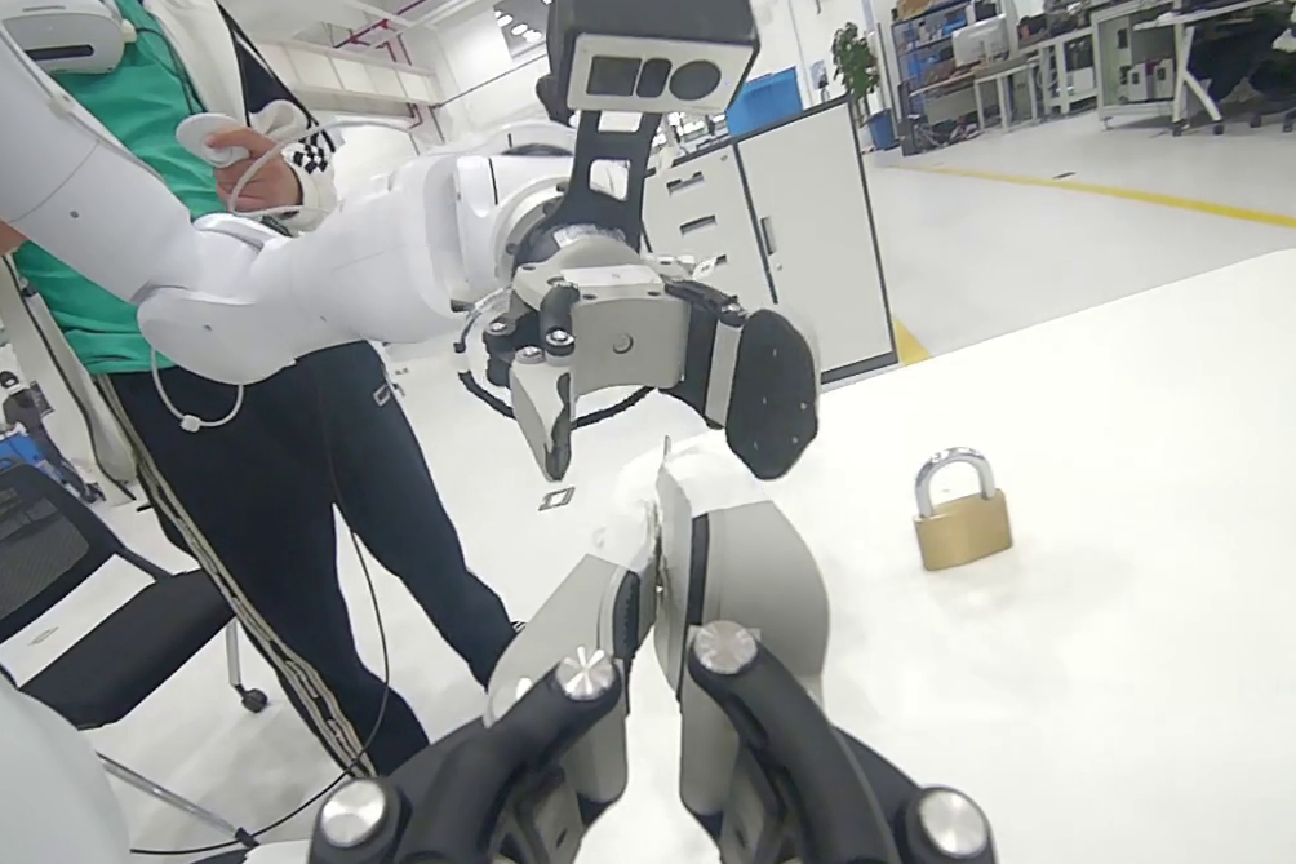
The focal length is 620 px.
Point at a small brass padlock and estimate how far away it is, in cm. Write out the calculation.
Location: (959, 531)
Opposite edges: (916, 516), (1004, 496)
Size in pixels = sqrt((1004 - 916)**2 + (516 - 496)**2) = 90 px
Actual size ~ 4.2 cm
Distance from the camera = focal length * actual size / size in pixels = 620 * 4.2 / 90 = 28.9 cm
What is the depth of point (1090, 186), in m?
3.342
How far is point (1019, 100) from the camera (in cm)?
533.4
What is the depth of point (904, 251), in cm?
326.5
